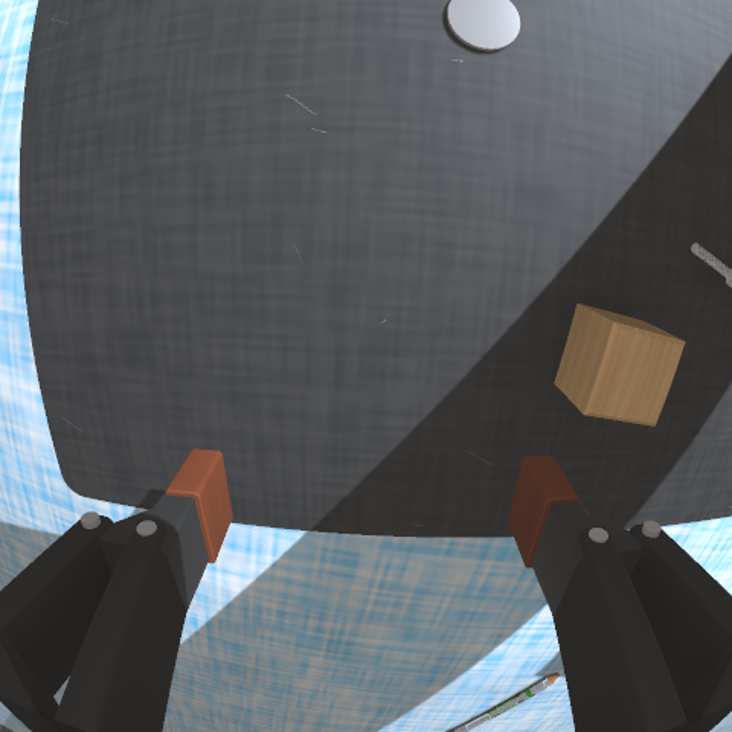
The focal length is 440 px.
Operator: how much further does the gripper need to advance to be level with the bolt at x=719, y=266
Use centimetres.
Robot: 3 cm from the fingertips.
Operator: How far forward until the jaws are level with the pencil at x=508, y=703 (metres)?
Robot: About 0.03 m, forward only.
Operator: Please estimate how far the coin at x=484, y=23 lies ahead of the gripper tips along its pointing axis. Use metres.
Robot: Around 0.04 m to go.
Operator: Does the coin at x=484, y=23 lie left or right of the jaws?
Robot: For the coin at x=484, y=23, it's right.
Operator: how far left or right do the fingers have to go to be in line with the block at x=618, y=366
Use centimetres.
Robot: Approximately 7 cm right.
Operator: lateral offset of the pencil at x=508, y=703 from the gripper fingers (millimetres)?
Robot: Something like 91 mm right.
